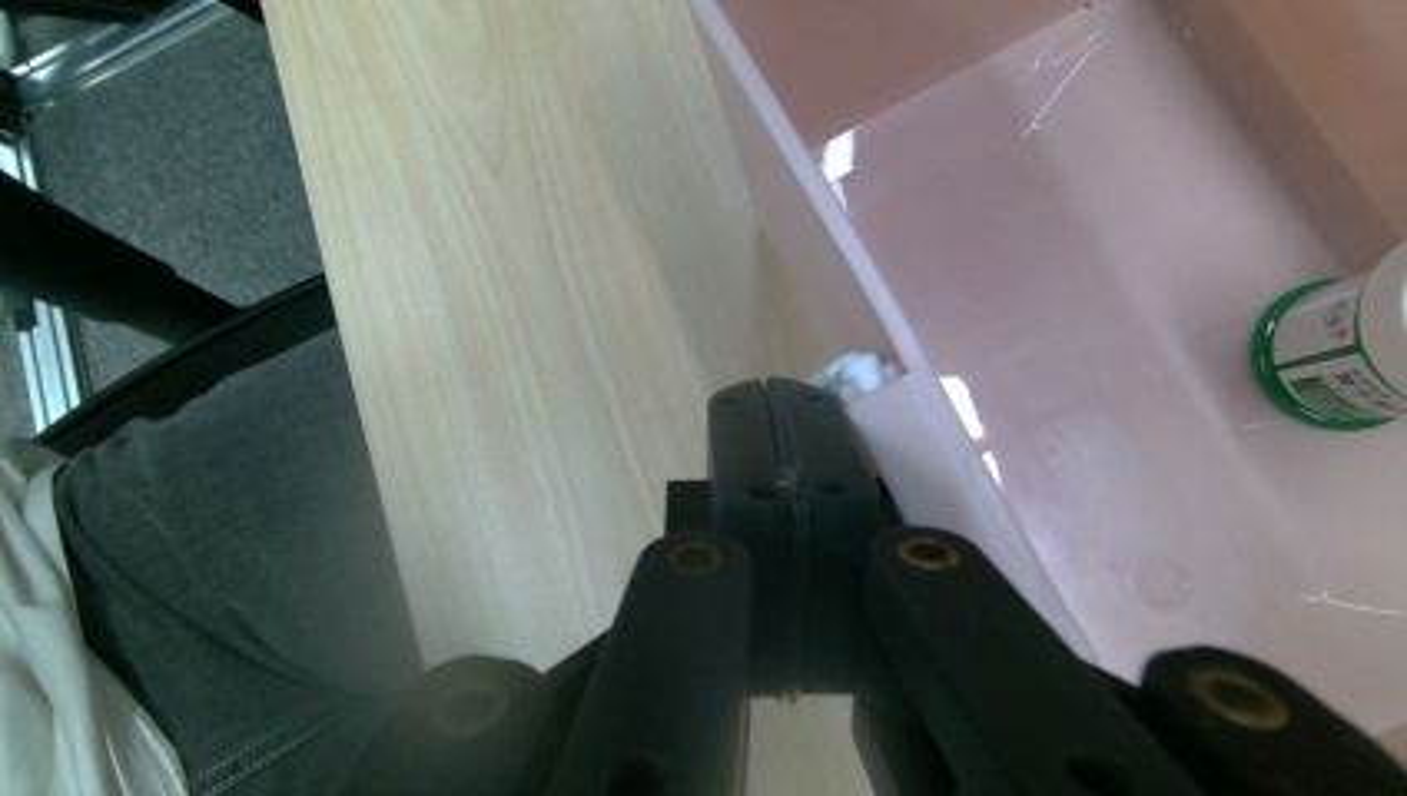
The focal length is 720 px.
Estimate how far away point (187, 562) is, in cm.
31.2
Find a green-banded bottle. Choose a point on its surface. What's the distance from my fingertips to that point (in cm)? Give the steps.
Where the fingertips would meet: pixel (759, 439), depth ≈ 11.2 cm
Green-banded bottle: pixel (1335, 356), depth ≈ 16.8 cm
Ahead = object depth − fingertip depth = 16.8 − 11.2 = 5.6 cm
Right of the fingertips ≈ 14.0 cm
Down from the fingertips ≈ -1.6 cm
Distance = √(ahead² + right² + down²) = √(5.6² + 14.0² + (-1.6)²) = 15.2 cm
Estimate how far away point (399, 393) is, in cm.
24.0
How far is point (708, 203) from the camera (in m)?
0.228
